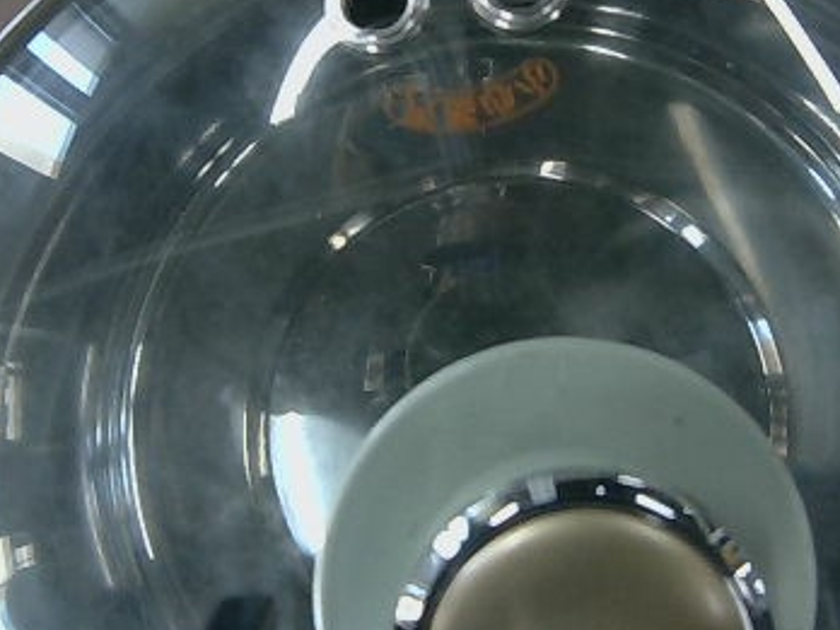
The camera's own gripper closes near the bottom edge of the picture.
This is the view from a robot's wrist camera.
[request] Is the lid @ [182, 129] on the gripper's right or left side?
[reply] Left for the lid @ [182, 129].
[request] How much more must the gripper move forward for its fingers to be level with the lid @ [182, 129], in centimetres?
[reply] Close to 5.4 cm.
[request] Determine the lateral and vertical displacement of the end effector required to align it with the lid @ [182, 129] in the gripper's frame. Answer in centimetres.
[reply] It's 6.8 cm to the left and 7.0 cm up in the gripper's frame.
